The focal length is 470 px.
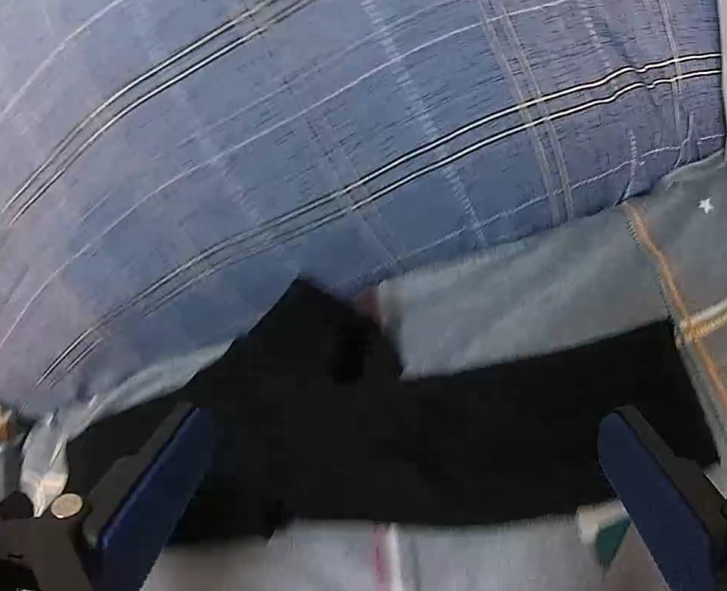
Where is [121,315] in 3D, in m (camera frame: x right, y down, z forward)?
(-0.262, 0.025, 0.453)

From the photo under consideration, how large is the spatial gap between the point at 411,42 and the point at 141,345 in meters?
0.418

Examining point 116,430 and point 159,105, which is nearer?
point 159,105

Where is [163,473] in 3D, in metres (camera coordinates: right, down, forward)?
(-0.044, 0.039, 0.089)

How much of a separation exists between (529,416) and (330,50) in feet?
0.972

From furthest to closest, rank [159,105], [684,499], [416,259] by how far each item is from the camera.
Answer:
[416,259] → [159,105] → [684,499]

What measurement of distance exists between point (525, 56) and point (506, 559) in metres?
0.355

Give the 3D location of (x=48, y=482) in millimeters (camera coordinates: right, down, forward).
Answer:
(-392, 235, 442)

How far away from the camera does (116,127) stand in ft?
1.112

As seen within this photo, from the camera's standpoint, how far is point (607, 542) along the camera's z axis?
221mm

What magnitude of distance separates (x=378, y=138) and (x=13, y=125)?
0.354 metres

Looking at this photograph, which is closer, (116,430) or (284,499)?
(284,499)

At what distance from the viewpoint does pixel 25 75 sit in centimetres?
30.5

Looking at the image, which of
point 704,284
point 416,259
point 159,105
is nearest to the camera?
point 704,284

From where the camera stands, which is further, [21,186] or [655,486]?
[21,186]

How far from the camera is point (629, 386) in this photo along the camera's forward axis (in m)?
0.264

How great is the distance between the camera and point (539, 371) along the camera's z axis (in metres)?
0.297

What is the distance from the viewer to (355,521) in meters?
0.291

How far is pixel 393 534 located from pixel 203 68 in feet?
1.200

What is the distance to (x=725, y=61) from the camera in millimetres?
251

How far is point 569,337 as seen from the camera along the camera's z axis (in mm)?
302

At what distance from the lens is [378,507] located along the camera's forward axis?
0.954 feet

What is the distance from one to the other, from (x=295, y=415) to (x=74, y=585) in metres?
0.307
